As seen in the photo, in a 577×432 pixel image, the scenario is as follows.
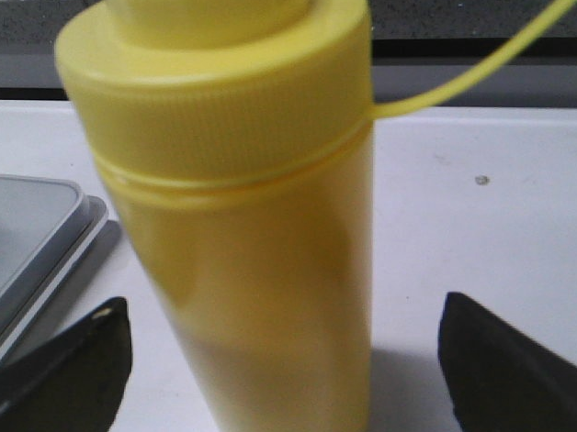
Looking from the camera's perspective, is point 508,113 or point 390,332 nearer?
point 390,332

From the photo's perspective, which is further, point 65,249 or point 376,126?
point 376,126

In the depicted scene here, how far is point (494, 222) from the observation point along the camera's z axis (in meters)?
0.27

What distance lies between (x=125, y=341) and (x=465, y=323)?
0.07m

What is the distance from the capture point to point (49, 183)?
0.28 metres

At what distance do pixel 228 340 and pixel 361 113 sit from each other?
0.221ft

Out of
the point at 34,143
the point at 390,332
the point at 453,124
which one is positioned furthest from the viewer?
the point at 34,143

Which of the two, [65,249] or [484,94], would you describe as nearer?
[65,249]

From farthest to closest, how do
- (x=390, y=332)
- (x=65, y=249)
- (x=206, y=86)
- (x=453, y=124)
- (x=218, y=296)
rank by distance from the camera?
(x=453, y=124)
(x=65, y=249)
(x=390, y=332)
(x=218, y=296)
(x=206, y=86)

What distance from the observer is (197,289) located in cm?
10.5

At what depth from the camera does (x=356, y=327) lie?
13.7 cm

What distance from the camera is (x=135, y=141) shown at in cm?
7.8

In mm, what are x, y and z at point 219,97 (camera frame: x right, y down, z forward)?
(-11, -19, 72)

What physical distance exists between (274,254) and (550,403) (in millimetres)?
54

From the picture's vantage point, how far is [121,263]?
0.891 feet

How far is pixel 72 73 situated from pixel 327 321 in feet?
0.27

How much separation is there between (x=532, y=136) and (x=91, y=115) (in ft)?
1.05

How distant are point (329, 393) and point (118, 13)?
122 millimetres

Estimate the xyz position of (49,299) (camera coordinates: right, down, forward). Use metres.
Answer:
(-0.131, 0.046, 0.251)

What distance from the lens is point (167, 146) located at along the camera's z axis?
0.253 ft

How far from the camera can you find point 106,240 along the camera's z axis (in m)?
0.29

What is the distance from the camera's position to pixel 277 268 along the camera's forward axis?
9.9 cm

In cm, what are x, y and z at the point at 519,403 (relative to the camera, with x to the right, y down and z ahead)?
(3.9, 3.2, 7.8)
